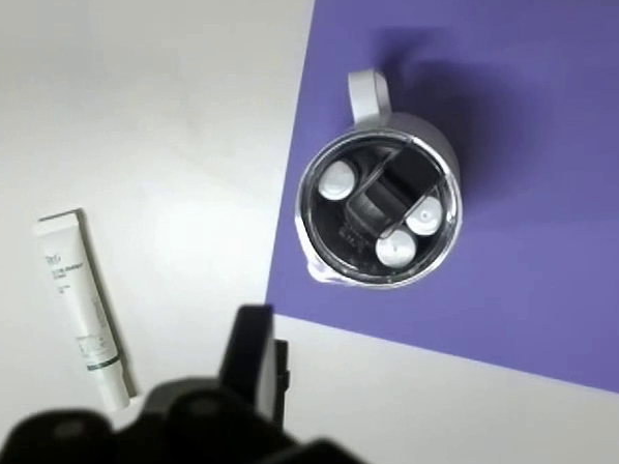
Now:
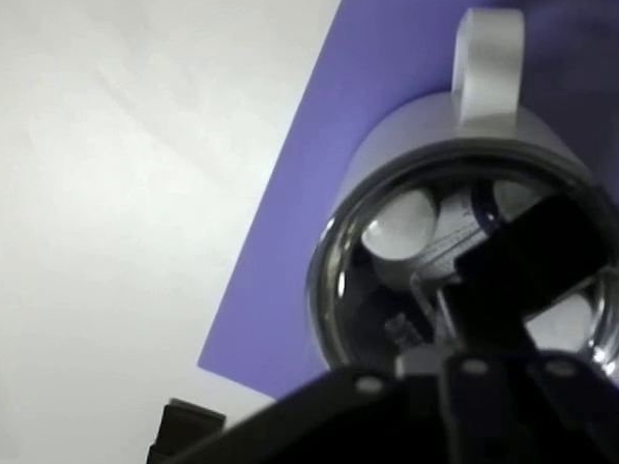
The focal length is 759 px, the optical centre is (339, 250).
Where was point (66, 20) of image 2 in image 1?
[154, 122]
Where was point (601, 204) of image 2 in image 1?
[422, 147]
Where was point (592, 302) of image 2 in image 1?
[437, 198]
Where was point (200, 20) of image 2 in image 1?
[226, 106]
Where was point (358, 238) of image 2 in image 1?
[317, 190]
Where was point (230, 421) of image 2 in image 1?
[289, 342]
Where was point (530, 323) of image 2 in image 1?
[411, 216]
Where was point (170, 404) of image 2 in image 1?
hidden
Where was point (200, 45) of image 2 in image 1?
[229, 120]
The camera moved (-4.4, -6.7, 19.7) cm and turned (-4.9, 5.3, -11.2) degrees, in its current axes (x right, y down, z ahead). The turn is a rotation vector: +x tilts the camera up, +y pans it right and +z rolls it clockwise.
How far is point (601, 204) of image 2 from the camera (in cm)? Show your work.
Same point in image 1: (422, 147)
Lens distortion: small
With the camera's turn undone = (422, 147) rotated by (4.9, -5.3, 11.2) degrees = (377, 93)
Shift in x = 377 - 601 = -224 px
Pixels from centre = 377 - 339 = 38 px
Depth = (focal length × move right - pixels from centre × move ahead) / shift = (759 × (-4.4) - 38 × 19.7) / (-224) = (-3339.6 - 748.6) / (-224) = -4088.2 / (-224) = 18.3 cm
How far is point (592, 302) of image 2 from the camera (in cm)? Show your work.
Same point in image 1: (437, 198)
Lens distortion: small
With the camera's turn undone = (437, 198) rotated by (4.9, -5.3, 11.2) degrees = (382, 147)
Shift in x = 382 - 592 = -210 px
Pixels from centre = 382 - 339 = 43 px
Depth = (focal length × move right - pixels from centre × move ahead) / shift = (759 × (-4.4) - 43 × 19.7) / (-210) = (-3339.6 - 847.1) / (-210) = -4186.7 / (-210) = 19.9 cm
